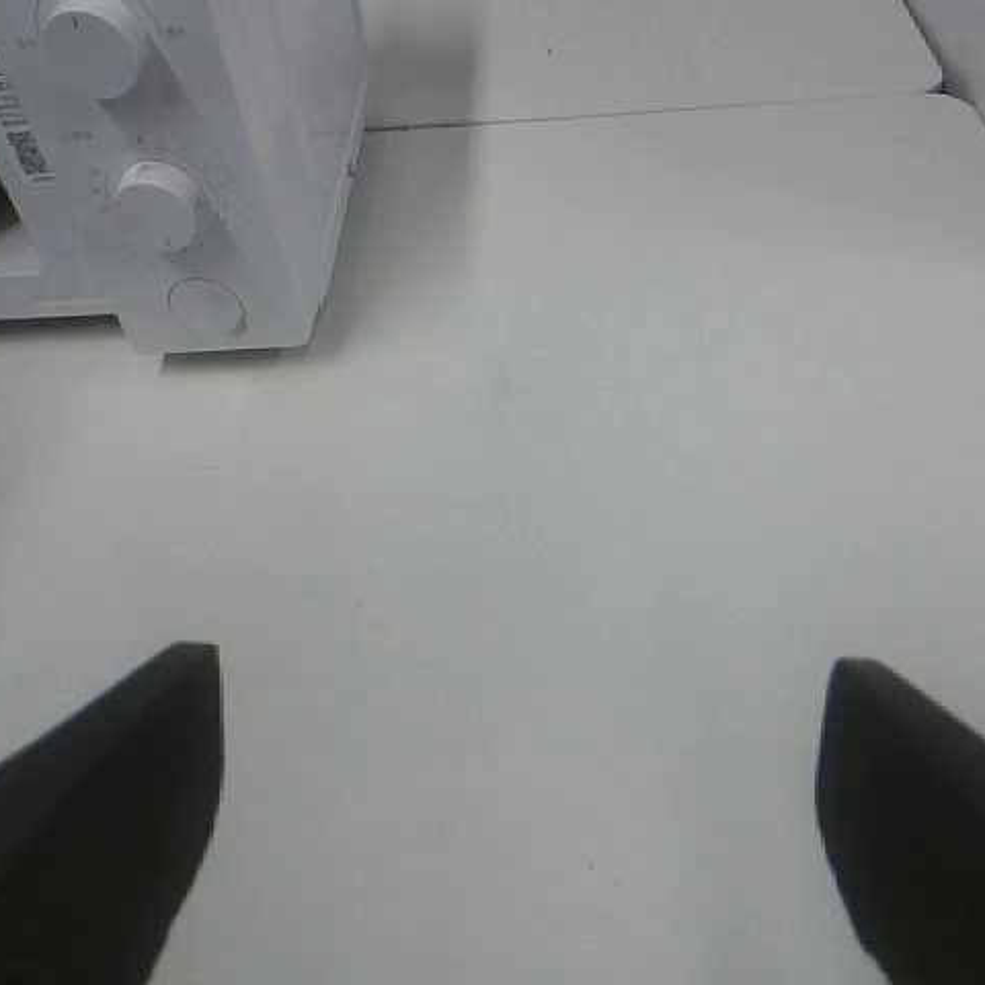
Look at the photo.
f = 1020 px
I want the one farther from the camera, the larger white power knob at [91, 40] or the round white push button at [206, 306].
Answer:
The round white push button
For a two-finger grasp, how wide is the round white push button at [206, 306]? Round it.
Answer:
0.04 m
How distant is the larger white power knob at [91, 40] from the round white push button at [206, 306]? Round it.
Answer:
0.14 m
